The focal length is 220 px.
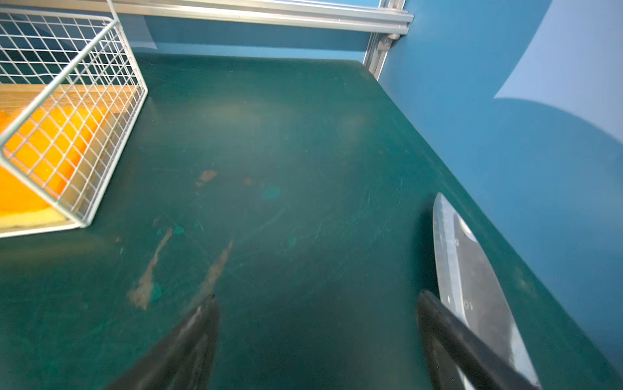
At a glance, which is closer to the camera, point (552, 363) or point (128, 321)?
point (128, 321)

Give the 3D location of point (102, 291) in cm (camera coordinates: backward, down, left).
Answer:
(-15.5, 7.0, 14.9)

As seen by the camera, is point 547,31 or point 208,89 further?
point 208,89

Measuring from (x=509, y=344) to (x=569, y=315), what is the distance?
0.10m

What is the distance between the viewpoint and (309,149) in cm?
28.4

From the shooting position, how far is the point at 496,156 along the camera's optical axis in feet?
0.84

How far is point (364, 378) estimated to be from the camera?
149mm

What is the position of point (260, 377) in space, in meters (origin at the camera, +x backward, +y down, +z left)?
(-0.141, 0.116, 0.033)

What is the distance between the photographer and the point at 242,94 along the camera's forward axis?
338 millimetres

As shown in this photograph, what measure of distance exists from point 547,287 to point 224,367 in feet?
0.99

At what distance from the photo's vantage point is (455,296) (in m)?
0.17

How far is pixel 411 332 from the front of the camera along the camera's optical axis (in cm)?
17.1

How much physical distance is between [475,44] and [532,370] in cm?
31.8

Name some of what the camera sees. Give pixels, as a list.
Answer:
- shelf (77, 111)

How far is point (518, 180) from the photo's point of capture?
9.30 inches

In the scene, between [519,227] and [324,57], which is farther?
[324,57]

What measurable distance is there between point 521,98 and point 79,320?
0.42 meters

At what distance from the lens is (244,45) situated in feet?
1.34
